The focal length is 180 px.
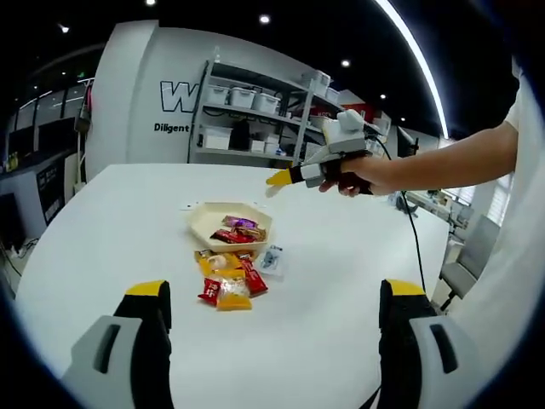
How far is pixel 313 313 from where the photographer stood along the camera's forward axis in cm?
25.5

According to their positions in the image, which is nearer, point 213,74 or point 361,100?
point 213,74

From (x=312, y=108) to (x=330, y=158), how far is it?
3.392m

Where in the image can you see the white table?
(111, 221)

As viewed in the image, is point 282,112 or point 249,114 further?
point 282,112

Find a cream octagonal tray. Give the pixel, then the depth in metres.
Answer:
(207, 223), 0.433 metres

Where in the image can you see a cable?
[412, 224]

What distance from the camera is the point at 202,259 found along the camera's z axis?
1.015ft

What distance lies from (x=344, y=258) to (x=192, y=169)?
845 mm

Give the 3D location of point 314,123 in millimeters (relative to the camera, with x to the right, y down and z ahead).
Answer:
(681, -1421, 2916)

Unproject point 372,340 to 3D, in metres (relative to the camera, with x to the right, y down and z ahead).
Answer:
(0.158, 0.223, 0.200)

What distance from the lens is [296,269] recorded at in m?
0.355

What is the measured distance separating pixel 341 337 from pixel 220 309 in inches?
7.61

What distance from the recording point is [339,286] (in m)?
0.323

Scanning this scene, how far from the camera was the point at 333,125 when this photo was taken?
0.933 ft

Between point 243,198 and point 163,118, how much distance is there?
2317 mm

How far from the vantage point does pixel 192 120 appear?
2.226m

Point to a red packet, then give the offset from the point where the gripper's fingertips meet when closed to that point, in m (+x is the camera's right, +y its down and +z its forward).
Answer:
(230,237), offset (-0.097, 0.021, 0.254)

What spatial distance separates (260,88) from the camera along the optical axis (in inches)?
97.91

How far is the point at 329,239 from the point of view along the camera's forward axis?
0.505m

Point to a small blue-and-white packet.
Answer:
(272, 258)

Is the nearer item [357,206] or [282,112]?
[357,206]
